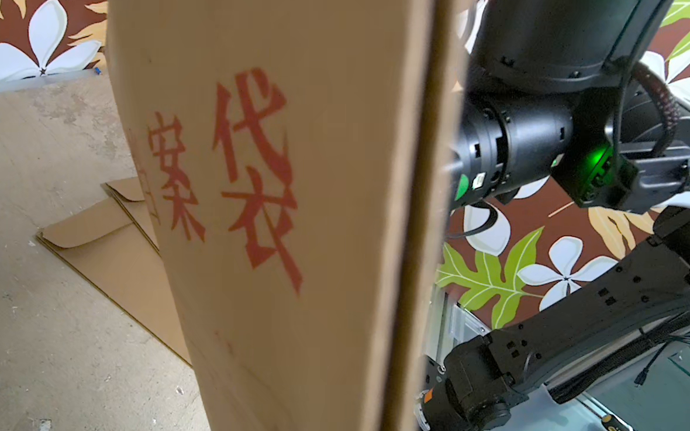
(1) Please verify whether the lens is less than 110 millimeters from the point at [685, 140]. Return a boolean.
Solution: false
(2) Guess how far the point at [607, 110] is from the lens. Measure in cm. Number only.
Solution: 21.2
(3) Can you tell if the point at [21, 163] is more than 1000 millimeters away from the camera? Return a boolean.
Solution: false
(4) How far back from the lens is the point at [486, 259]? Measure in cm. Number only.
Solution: 76.3
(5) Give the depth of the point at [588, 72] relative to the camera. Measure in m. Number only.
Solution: 0.192
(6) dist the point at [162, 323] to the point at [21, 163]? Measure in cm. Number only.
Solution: 27.0
